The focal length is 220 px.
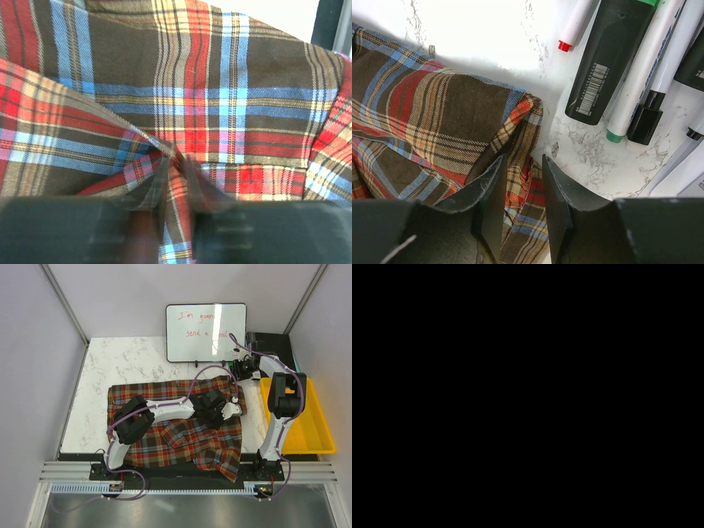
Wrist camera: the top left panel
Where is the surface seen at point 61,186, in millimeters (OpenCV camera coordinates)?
(-84, 38, 152)

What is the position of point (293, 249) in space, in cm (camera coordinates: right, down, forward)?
(1.6, 1.6, 2.9)

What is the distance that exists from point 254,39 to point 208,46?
0.120 feet

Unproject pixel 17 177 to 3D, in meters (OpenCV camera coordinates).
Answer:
(-0.111, 0.031, 0.146)

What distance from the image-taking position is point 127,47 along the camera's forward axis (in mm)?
136

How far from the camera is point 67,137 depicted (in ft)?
0.472

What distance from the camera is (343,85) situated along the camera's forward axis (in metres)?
0.140

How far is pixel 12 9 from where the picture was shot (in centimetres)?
11.6

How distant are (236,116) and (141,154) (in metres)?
0.076

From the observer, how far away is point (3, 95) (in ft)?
0.415

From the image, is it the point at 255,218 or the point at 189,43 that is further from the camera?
the point at 189,43

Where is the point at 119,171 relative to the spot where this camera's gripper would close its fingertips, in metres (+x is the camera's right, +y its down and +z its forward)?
(-0.042, 0.010, 0.007)

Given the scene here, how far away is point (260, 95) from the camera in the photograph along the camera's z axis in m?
0.155

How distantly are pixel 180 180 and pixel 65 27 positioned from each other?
0.120 m

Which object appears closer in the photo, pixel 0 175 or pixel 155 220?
pixel 155 220

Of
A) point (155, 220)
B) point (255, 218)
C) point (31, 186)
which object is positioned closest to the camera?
point (255, 218)

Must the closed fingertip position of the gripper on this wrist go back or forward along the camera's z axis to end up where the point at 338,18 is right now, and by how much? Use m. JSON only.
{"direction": "forward", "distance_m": 0.033}

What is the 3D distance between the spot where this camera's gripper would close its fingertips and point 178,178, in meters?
0.015

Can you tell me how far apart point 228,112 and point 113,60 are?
0.089 metres

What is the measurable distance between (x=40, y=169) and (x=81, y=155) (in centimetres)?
2.9

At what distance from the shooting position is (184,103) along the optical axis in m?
0.163

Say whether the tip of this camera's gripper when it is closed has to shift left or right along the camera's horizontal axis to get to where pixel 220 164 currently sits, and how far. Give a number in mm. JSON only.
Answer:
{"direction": "right", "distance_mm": 34}

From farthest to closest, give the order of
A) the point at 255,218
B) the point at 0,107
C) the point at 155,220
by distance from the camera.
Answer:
1. the point at 0,107
2. the point at 155,220
3. the point at 255,218

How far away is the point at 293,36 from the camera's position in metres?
0.161

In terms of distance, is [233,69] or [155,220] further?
[233,69]

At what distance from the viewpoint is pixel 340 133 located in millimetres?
144

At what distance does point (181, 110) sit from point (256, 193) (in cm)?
8.4
